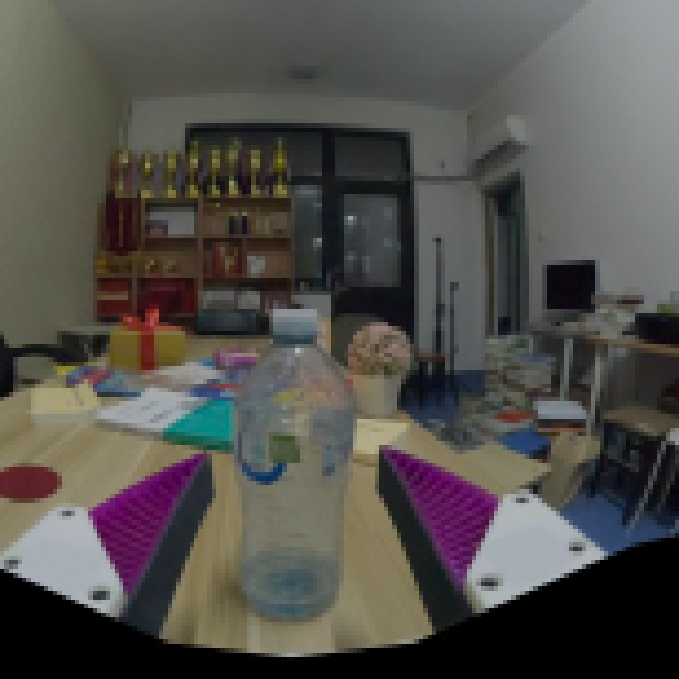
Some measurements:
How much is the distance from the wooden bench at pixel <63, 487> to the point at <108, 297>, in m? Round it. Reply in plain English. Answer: I'd say 3.4 m.
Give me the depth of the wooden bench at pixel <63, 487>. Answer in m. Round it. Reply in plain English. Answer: Depth: 0.3 m.
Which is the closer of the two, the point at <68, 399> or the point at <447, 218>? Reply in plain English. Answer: Going with the point at <68, 399>.
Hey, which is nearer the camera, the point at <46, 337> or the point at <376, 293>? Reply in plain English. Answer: The point at <46, 337> is nearer the lens.
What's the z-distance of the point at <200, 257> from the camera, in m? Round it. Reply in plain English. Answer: It's about 3.2 m away.
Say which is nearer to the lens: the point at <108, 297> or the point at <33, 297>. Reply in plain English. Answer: The point at <33, 297> is in front.
